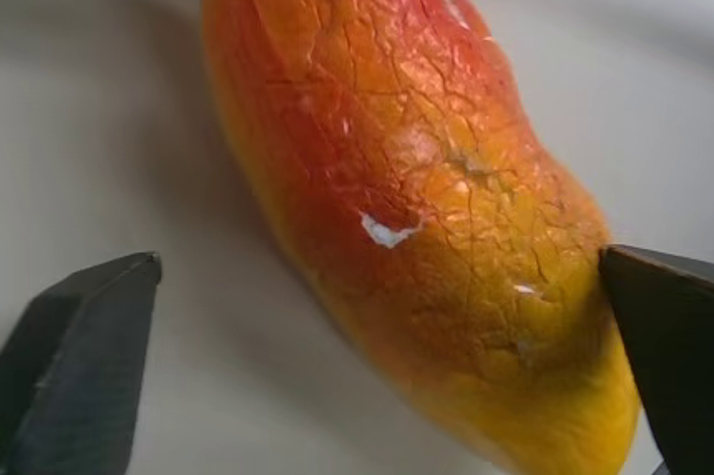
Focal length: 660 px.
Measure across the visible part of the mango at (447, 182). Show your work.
Physical size ≈ 4.1 cm
Opposite edges: (302, 272), (531, 131)
Size in pixels = √((531 − 302)² + (272 − 131)²) = 269 px
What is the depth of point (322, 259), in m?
0.094
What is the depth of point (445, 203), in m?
0.089
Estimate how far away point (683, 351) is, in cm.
7.7
